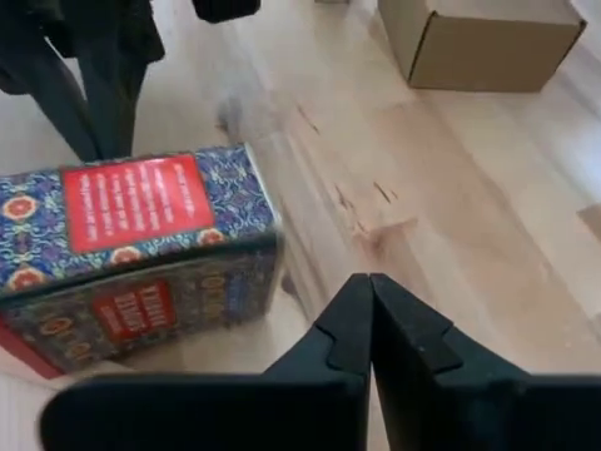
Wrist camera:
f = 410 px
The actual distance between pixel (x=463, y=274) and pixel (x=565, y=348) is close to 5.6cm.
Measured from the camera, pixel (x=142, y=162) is 12.8cm away.
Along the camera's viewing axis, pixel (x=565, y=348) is 17.7cm out.
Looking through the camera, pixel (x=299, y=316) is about 17.9cm away.
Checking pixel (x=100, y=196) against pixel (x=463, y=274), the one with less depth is pixel (x=100, y=196).
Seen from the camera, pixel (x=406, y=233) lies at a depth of 20.5cm.
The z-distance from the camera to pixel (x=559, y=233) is 21.2cm.
